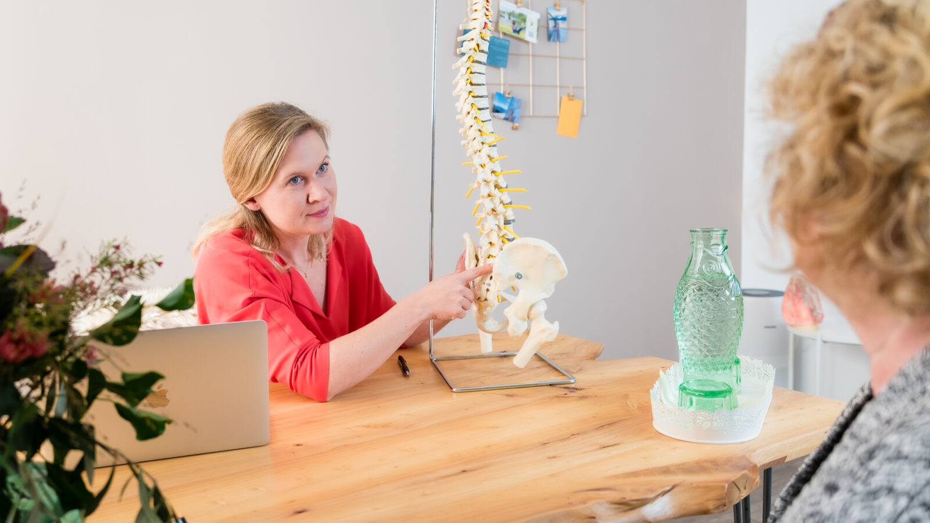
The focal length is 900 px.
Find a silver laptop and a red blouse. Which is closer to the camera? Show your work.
Silver laptop: pixel (192, 391), depth ≈ 134.5 cm
Red blouse: pixel (292, 301), depth ≈ 188.3 cm
Comparison: 134.5 < 188.3
Closer to the camera: silver laptop
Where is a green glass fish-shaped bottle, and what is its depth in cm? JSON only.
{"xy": [708, 324], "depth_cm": 145.3}
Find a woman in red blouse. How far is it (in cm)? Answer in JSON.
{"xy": [305, 262], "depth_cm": 202.0}
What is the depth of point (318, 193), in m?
1.891
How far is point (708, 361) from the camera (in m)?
1.471
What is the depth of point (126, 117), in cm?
264.5
